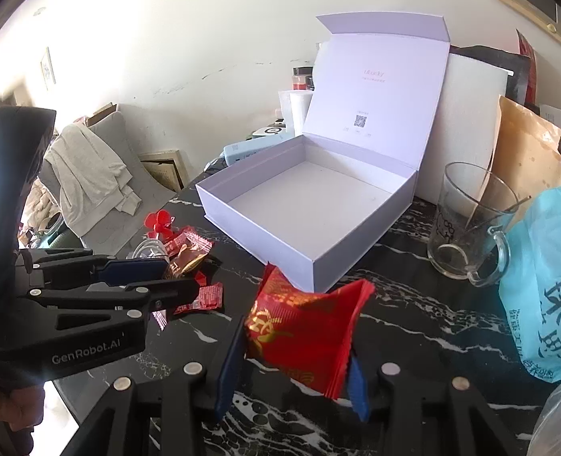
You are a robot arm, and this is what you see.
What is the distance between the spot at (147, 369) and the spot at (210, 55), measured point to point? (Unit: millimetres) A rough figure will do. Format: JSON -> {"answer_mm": 806}
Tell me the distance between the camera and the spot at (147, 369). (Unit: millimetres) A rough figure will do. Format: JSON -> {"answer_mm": 194}
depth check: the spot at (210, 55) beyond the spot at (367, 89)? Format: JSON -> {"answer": true}
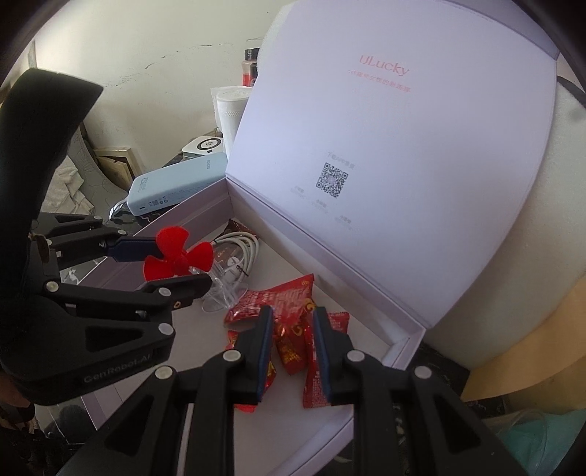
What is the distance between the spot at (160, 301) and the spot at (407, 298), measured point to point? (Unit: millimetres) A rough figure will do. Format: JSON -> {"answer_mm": 142}
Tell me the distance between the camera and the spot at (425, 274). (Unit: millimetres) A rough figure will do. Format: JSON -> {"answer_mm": 119}
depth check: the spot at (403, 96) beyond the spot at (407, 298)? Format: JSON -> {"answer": false}
